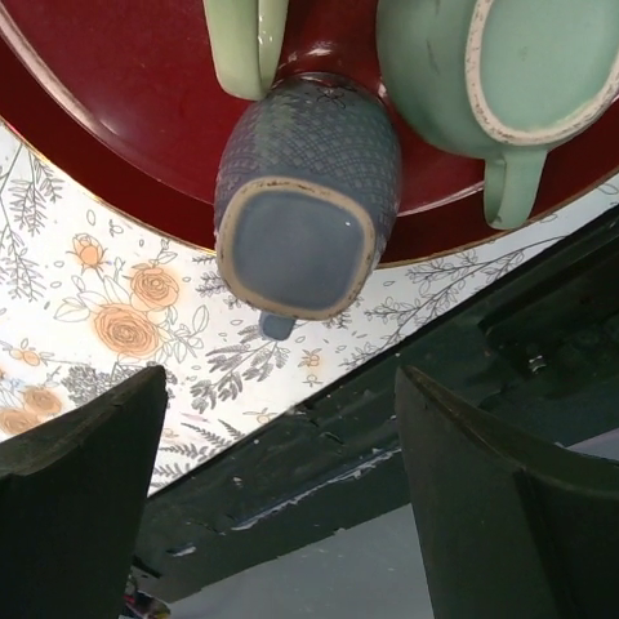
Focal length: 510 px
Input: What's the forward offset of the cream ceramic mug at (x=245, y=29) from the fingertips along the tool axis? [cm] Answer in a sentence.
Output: Looking down the gripper's axis, the fingertips are behind the cream ceramic mug at (x=245, y=29) by 5.8 centimetres.
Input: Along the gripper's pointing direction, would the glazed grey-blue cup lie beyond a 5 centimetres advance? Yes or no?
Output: No.
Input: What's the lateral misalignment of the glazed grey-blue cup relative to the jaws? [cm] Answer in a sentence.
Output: In the left-right direction, the glazed grey-blue cup is displaced from the claw by 0.7 centimetres to the right.
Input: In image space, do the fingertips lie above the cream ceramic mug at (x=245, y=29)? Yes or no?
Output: No.
